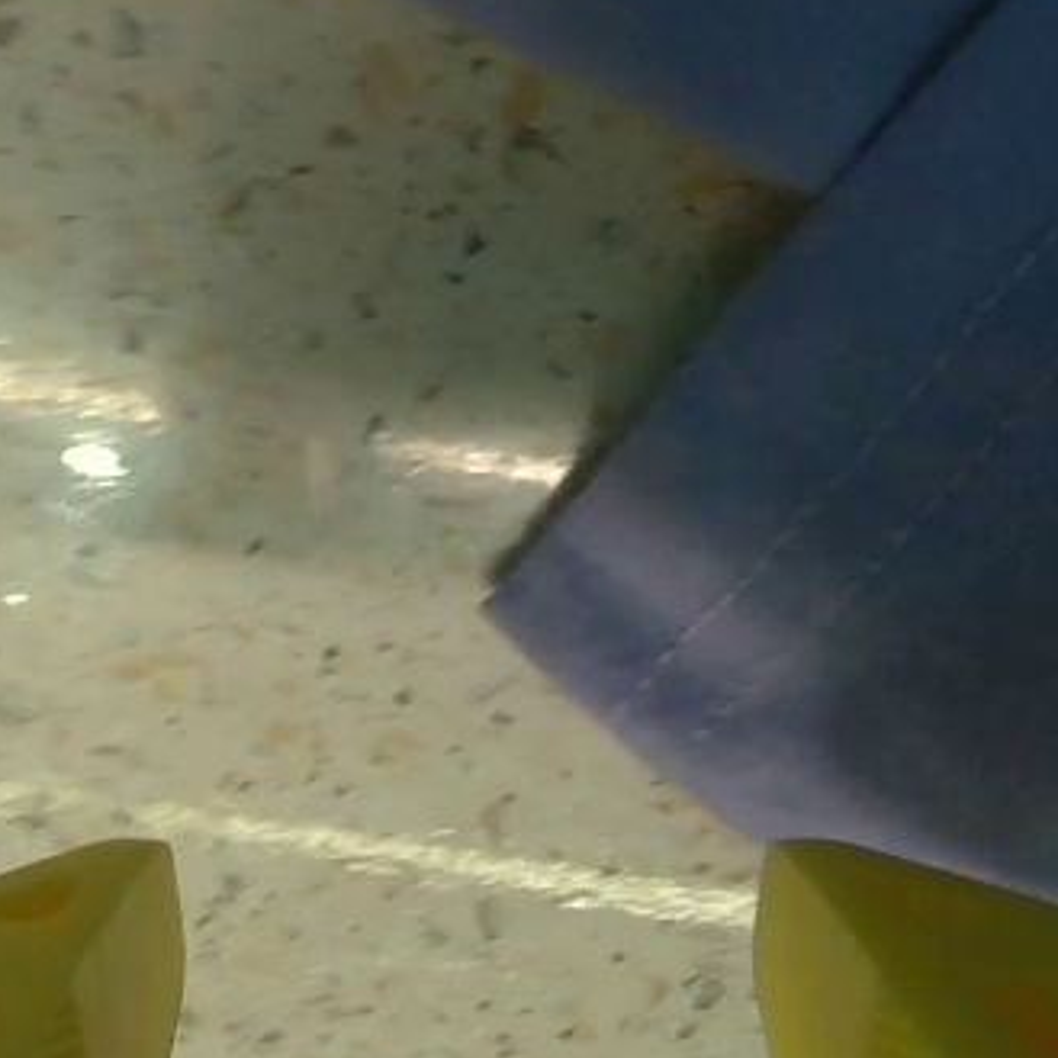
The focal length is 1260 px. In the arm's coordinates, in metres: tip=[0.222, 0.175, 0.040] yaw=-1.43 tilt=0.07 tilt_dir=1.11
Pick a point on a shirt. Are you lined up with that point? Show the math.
Shirt: at (1027, 455)
Going straight down, the gripper lands at: (481, 672)
Offset right in the picture ≈ 0.042 m
Offset up in the picture ≈ 0.027 m
Picture right, in the arm's axes = (cos(yaw), sin(yaw)) = (cos(-1.43), sin(-1.43)) = (0.140, -0.990)
Picture up, in the arm's axes = (-sin(yaw), cos(yaw)) = (0.990, 0.140)
Move = offset right * picture right + offset up * picture up = 0.042 * (0.140, -0.990) + 0.027 * (0.990, 0.140) = (0.033, -0.038) m
New position = tip + move = (0.222, 0.175) + (0.033, -0.038) = (0.255, 0.137) m
Length of the move = sqrt(0.033^2 + (-0.038)^2) = 0.050 m
Lined up (within 0.02 m)? 0.050 >= 0.02, so no
